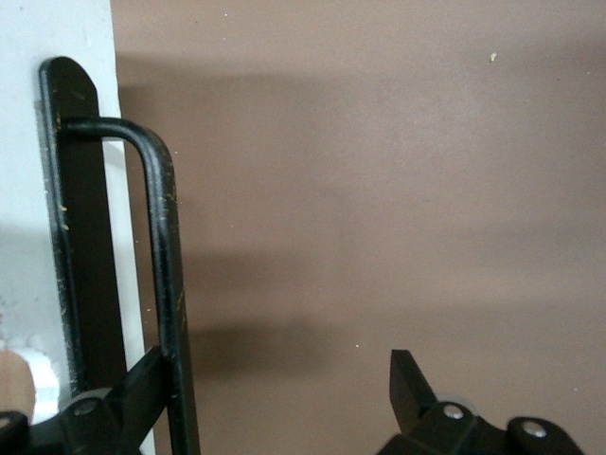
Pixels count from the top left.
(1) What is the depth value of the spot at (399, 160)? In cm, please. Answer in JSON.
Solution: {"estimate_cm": 27.5}
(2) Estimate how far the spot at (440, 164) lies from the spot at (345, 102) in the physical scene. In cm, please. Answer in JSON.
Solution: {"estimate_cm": 8.5}
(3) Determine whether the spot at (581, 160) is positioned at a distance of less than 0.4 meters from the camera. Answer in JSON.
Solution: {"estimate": true}
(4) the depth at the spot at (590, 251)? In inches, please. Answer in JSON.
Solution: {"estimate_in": 10.9}
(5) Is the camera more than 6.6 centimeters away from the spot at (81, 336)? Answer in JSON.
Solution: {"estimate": true}
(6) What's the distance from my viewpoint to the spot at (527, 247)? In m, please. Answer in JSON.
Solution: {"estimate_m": 0.278}
